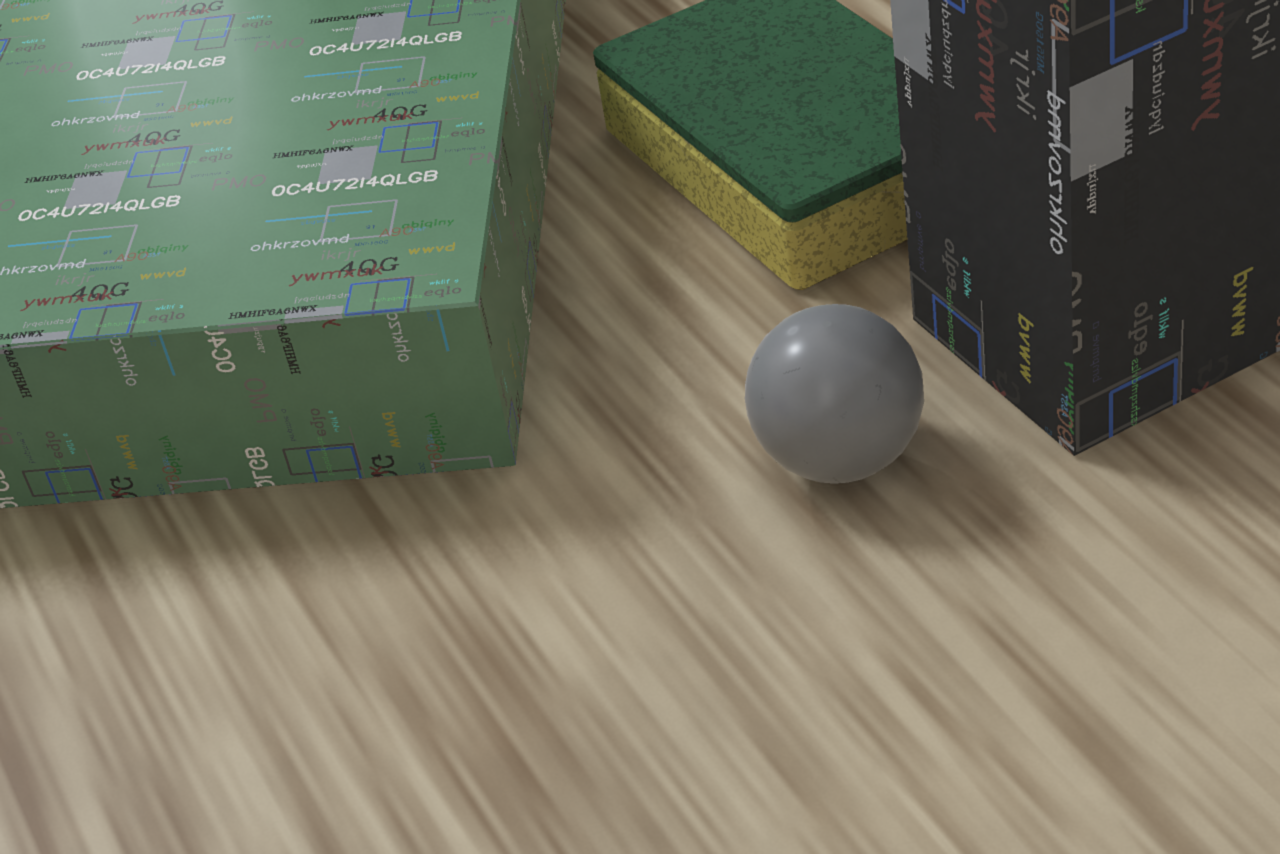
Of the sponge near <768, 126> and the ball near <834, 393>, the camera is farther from the sponge.
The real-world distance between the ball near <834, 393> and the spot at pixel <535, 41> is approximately 19.5 cm.
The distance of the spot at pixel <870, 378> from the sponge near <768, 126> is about 12.1 cm.
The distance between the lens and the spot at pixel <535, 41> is 65.2 cm.
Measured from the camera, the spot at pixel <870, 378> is 50.8 cm away.
